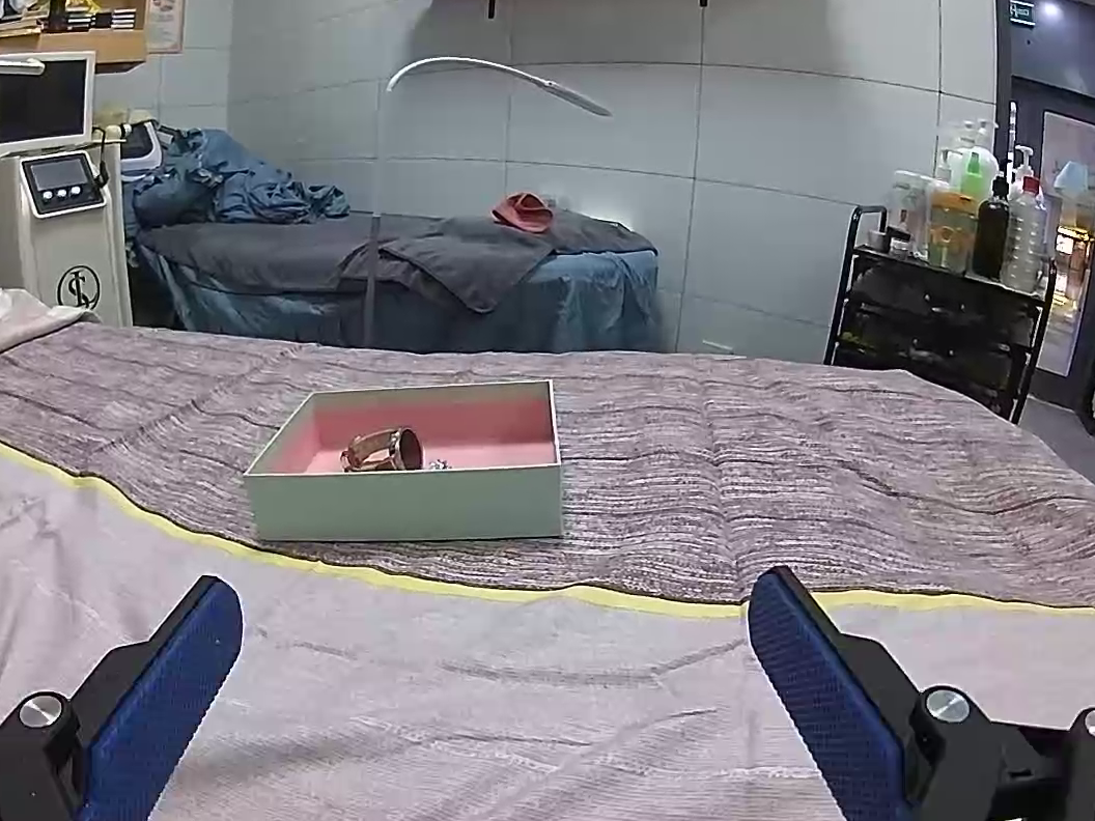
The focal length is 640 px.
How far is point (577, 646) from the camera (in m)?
0.285
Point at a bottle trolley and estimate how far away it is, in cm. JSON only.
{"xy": [945, 299], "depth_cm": 77.7}
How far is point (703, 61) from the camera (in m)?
1.363
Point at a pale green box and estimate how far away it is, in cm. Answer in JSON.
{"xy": [411, 506], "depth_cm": 37.6}
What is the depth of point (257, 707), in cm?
24.6
